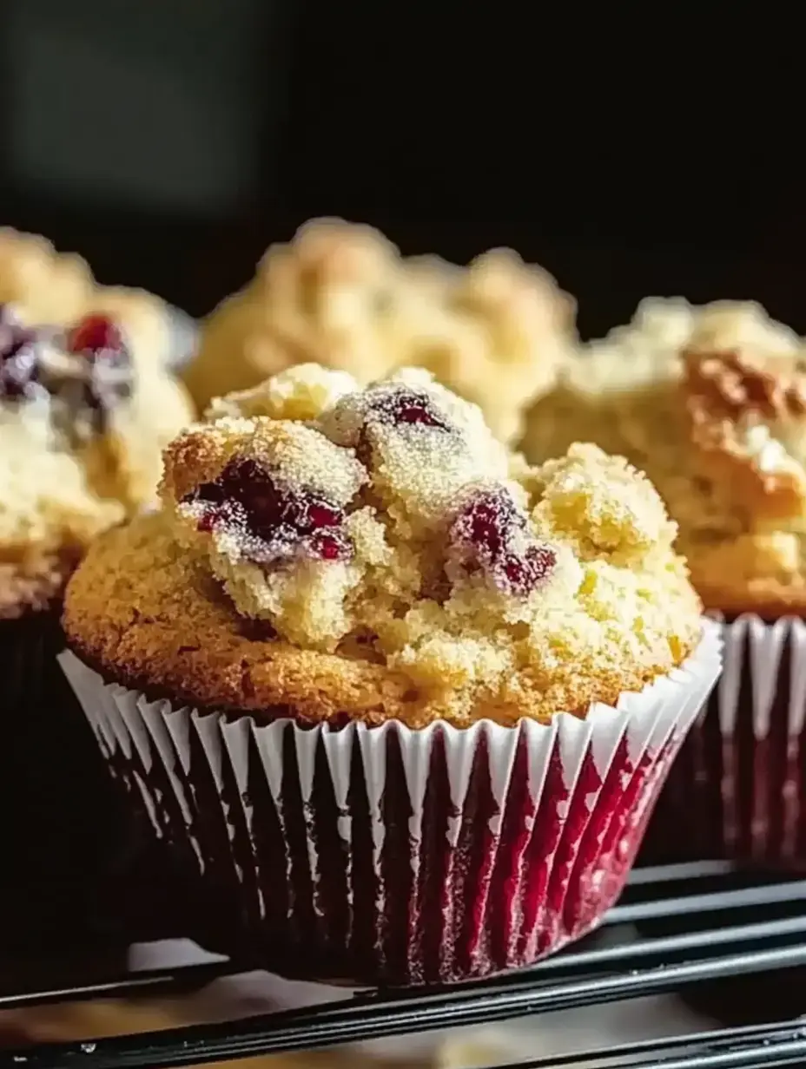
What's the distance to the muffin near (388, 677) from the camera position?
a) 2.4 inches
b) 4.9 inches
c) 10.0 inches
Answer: c
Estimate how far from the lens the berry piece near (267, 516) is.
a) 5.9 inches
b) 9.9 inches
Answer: b
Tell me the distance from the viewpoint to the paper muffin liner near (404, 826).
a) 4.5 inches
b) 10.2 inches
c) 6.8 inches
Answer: b
